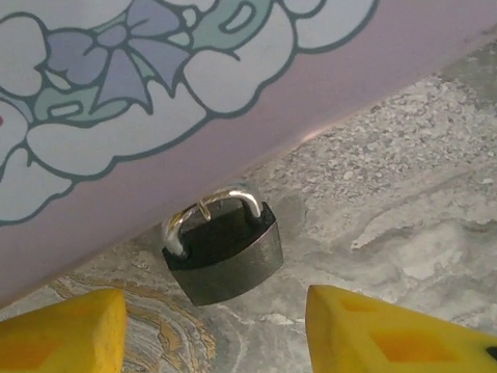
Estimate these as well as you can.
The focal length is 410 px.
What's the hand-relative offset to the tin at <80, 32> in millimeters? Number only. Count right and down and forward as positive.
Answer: [-17, -64, -16]
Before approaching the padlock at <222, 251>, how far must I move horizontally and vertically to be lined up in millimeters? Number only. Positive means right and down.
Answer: [2, -3]
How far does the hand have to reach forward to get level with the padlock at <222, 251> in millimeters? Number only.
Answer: 17
